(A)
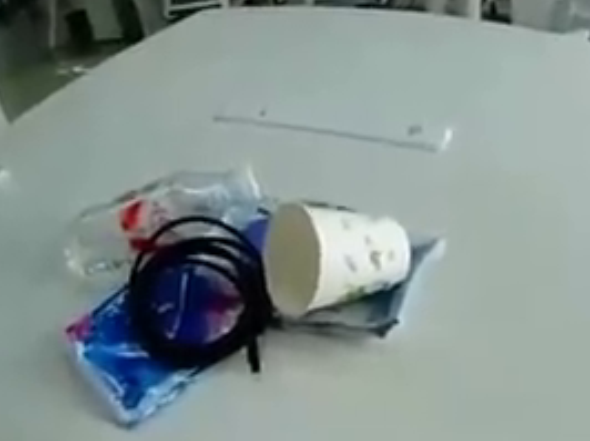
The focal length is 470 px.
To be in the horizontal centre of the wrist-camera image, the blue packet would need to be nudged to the right.
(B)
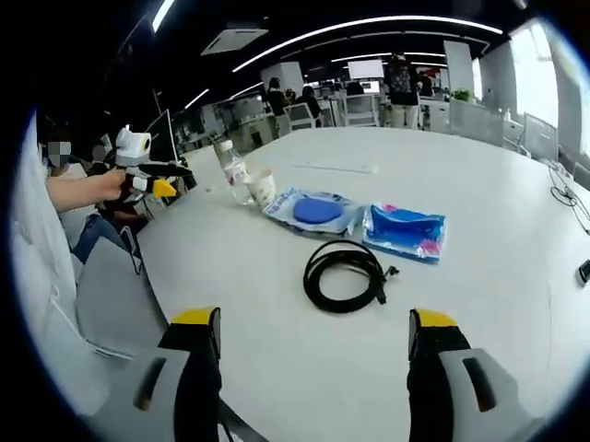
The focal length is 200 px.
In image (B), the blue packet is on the right.
